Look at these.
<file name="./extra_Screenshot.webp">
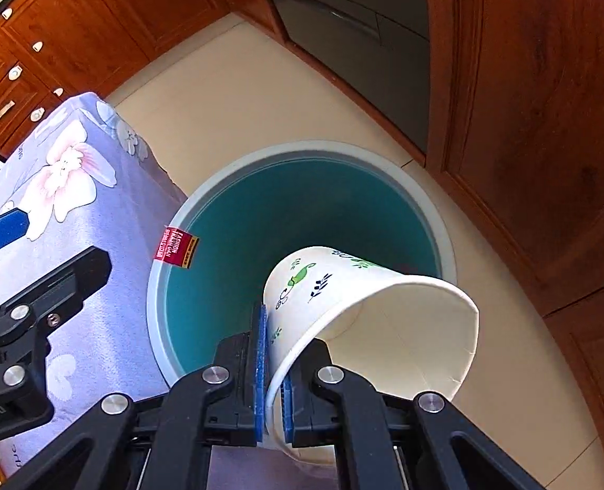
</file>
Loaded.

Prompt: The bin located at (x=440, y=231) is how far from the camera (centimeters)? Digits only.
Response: 20.1

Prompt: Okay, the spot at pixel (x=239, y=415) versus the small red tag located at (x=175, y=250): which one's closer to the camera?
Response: spot at pixel (x=239, y=415)

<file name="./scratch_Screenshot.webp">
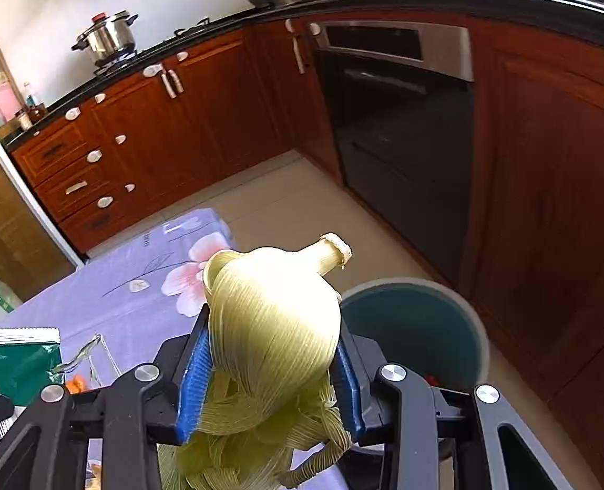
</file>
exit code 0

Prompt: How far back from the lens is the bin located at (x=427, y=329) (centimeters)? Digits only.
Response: 45.1

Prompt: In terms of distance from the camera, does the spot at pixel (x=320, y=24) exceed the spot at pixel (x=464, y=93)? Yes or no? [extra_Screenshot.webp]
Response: yes

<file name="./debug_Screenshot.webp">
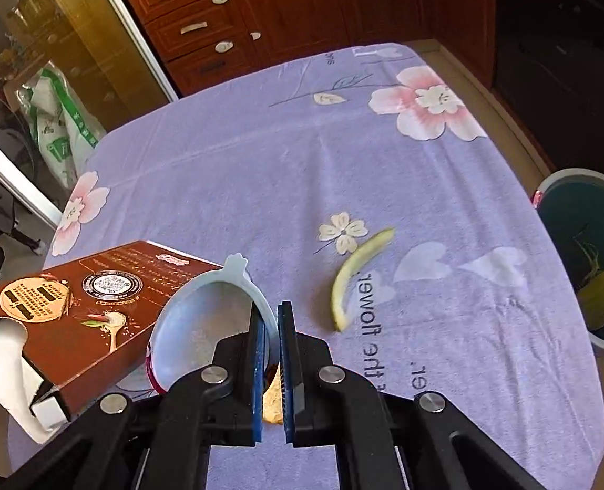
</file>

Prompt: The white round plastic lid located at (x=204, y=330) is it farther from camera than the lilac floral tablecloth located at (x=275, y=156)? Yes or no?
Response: no

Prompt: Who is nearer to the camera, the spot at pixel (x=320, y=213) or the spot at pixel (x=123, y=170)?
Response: spot at pixel (x=320, y=213)

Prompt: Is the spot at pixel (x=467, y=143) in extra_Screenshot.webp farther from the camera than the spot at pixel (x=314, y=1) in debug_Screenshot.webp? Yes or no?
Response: no

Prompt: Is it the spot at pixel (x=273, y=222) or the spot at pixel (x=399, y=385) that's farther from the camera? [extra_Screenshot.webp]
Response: spot at pixel (x=273, y=222)

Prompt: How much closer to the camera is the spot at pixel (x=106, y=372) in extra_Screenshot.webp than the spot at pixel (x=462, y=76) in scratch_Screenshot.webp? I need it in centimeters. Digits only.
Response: 24.3

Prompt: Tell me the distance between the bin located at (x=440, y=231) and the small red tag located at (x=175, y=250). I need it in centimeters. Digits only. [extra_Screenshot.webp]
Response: 21.0

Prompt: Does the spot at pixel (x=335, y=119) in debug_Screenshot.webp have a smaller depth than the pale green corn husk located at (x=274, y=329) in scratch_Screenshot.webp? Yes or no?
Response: no

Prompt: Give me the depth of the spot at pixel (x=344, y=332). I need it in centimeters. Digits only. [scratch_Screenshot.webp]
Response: 10.3

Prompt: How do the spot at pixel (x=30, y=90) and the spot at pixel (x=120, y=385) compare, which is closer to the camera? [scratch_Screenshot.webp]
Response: spot at pixel (x=120, y=385)

